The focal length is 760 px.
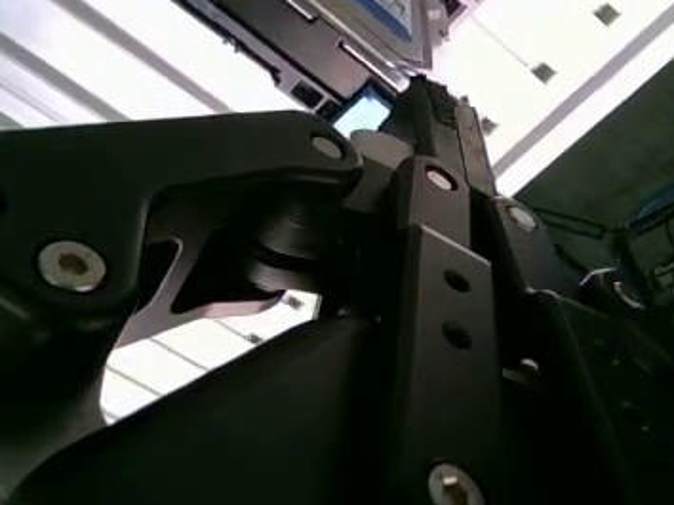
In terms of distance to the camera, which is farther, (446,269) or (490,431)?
(446,269)

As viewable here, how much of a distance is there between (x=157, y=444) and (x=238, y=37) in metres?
0.140

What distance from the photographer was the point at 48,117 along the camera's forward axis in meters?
0.383

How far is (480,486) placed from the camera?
2.79 inches

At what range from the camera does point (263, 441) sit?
74 millimetres

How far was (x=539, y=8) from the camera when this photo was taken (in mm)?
335

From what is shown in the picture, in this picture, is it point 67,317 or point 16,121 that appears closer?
point 67,317

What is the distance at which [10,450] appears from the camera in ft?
0.243

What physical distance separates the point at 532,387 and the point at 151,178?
5.5 centimetres

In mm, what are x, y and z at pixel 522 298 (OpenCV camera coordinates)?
(27, 6, 109)

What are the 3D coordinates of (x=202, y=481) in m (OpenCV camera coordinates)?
(-0.012, 0.020, 0.068)

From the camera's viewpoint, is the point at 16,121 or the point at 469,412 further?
the point at 16,121

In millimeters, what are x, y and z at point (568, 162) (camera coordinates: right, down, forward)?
(409, -158, 1305)

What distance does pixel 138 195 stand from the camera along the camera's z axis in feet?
0.299

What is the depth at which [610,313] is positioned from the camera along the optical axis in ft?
0.385

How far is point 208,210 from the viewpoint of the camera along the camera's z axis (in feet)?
0.336

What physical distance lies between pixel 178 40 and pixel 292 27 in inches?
7.25

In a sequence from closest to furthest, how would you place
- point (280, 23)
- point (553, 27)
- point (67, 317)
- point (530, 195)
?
point (67, 317) → point (280, 23) → point (553, 27) → point (530, 195)

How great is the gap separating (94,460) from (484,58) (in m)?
0.320

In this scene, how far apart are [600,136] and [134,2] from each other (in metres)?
1.081

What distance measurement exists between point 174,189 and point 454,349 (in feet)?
0.130

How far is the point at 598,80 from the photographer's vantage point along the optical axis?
1.170ft

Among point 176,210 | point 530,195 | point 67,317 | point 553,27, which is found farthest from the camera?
point 530,195
